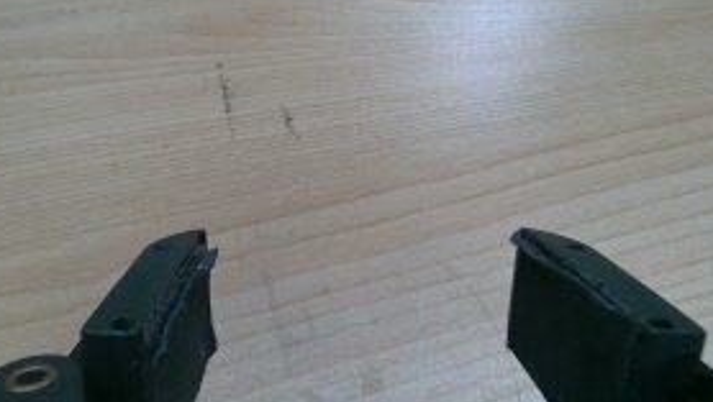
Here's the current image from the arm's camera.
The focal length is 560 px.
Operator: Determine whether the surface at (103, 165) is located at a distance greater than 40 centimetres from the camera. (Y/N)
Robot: N.
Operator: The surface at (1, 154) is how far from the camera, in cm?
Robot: ~19 centimetres.
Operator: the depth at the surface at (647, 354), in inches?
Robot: ~3 inches.
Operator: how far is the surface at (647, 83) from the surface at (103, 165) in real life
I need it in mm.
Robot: ~208 millimetres.
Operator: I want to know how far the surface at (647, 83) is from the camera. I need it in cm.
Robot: ~23 centimetres.
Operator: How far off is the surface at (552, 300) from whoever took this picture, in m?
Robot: ~0.09 metres.
